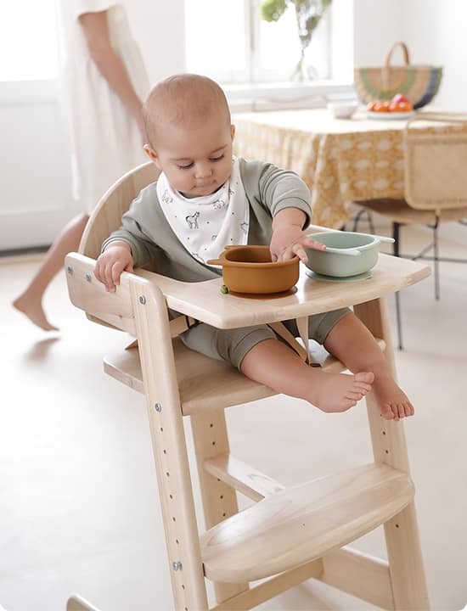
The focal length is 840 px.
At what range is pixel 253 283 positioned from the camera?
1.11 meters

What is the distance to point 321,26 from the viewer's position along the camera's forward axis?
4711mm

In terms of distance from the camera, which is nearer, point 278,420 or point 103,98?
point 278,420

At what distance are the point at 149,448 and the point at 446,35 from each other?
292 centimetres

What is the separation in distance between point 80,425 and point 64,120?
2084 mm

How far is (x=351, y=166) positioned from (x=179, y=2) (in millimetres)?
1829

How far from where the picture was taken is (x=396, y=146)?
2.88 meters

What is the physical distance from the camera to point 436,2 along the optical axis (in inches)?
167

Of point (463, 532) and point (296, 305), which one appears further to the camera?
point (463, 532)

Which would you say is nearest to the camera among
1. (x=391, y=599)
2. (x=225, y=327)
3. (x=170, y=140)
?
(x=225, y=327)

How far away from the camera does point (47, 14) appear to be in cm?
418

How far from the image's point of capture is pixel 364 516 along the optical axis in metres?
1.28

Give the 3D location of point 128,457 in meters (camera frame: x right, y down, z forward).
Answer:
(-0.26, 0.39, 2.13)

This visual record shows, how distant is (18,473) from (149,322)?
110 centimetres

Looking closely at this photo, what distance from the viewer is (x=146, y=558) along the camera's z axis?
171 centimetres

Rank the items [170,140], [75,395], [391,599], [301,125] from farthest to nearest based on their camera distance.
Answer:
[301,125] → [75,395] → [391,599] → [170,140]

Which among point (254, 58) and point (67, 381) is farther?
point (254, 58)

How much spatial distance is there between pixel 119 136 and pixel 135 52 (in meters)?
0.29

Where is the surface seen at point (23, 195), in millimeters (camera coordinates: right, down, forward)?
(-1050, -550, 4223)

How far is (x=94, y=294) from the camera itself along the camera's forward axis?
4.24 ft

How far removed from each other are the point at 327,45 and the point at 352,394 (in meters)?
3.90

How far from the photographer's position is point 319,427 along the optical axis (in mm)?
2270

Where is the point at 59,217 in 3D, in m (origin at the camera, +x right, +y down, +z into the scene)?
(-0.89, -0.45, 4.32)
